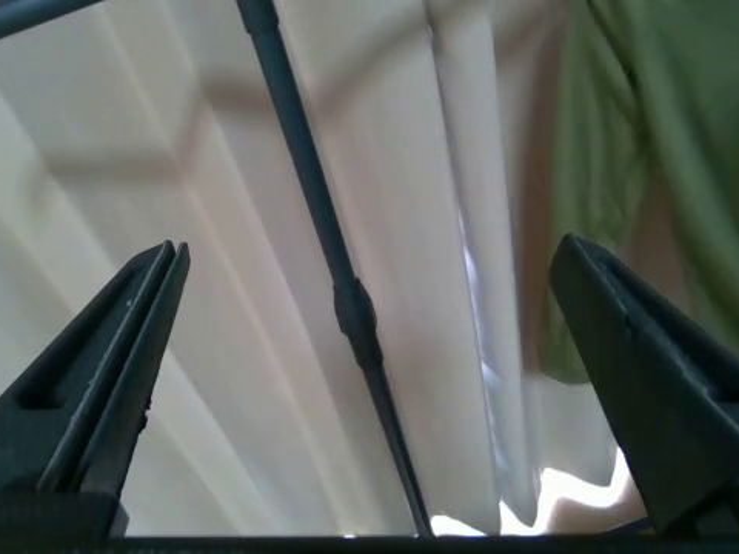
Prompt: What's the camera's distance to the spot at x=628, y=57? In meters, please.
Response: 0.553 m, roughly.

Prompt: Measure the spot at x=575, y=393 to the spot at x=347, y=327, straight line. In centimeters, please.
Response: I'd say 49.3 cm.

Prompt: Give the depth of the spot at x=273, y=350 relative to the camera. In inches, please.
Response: Looks like 26.4 in.

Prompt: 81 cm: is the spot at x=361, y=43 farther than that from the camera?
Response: Nope.

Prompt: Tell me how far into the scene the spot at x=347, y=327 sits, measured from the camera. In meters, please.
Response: Its depth is about 0.620 m.

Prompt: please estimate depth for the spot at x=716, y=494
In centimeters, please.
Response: It's about 12.3 cm away.

